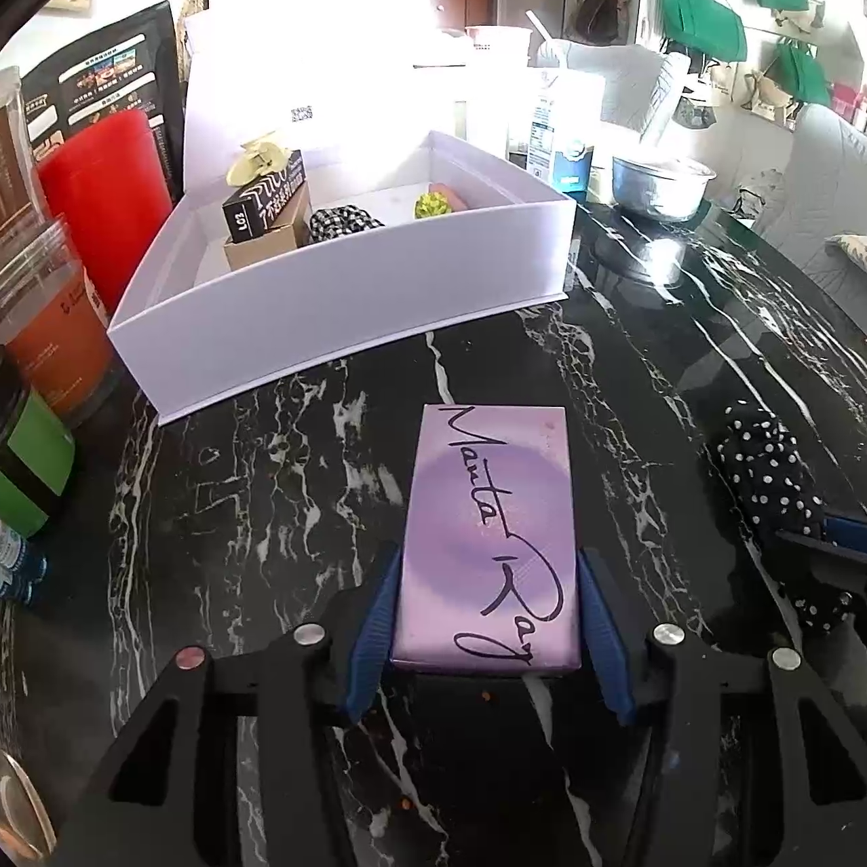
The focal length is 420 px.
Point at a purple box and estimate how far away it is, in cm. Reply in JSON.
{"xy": [488, 585], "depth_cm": 10.8}
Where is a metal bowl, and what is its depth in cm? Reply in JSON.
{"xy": [661, 187], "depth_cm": 26.0}
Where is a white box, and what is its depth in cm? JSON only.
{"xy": [198, 331], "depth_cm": 13.9}
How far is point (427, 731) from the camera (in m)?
0.097
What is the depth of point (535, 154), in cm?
30.6
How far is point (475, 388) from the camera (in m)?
0.174
